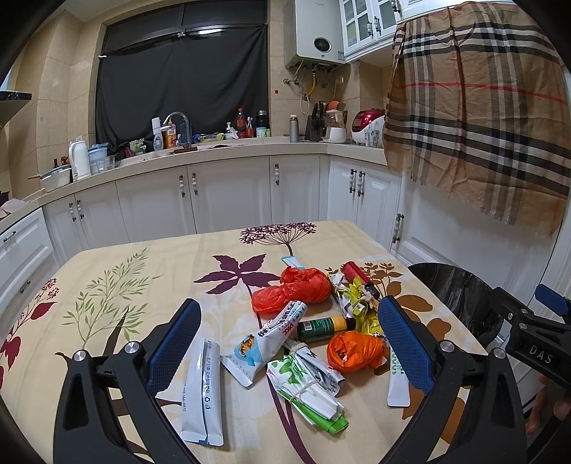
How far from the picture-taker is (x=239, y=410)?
0.477ft

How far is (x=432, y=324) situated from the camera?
218 millimetres

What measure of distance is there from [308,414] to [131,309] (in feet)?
0.902

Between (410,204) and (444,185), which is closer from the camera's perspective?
(444,185)

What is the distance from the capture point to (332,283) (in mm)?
277

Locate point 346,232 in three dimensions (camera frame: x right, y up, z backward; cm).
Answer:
(12.6, 1.5, -46.6)

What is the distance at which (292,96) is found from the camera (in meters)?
1.467

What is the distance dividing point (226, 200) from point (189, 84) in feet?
3.605

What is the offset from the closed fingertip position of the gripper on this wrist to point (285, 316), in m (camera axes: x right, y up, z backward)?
(-0.003, -0.042, -0.080)

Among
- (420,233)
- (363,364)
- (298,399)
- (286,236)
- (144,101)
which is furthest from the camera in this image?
(144,101)

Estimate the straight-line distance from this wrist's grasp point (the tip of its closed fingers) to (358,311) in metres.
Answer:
0.111

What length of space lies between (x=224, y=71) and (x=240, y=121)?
470 millimetres

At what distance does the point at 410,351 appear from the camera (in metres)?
0.070

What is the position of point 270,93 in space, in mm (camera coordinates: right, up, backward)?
(-140, 1138, -1429)

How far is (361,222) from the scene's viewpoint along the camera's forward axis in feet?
3.310

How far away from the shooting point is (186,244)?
436mm

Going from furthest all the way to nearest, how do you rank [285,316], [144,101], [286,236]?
[144,101] > [286,236] > [285,316]

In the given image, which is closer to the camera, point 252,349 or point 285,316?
point 252,349

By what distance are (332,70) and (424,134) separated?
138.3 centimetres

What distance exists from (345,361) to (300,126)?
5.679 ft

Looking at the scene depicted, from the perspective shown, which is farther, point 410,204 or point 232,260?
point 410,204

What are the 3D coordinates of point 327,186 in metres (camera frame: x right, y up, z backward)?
(0.233, 0.319, -1.275)

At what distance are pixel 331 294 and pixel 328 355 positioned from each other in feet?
0.389

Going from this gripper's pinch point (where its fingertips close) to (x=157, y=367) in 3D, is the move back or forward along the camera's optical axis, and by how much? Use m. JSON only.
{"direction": "back", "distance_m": 0.072}

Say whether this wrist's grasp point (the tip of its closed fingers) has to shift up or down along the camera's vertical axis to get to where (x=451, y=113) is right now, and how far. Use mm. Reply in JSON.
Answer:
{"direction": "up", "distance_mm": 364}

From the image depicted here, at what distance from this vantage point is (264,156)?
43.32 inches

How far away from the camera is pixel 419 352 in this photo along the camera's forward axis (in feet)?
0.208
